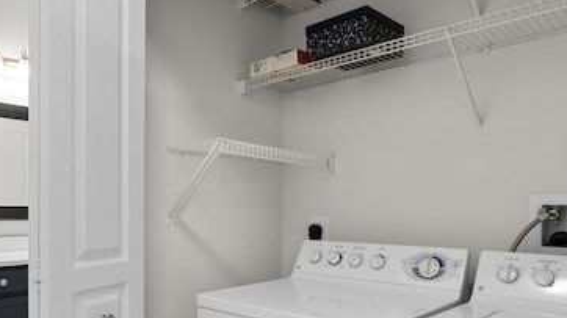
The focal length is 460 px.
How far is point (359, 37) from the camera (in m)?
1.776
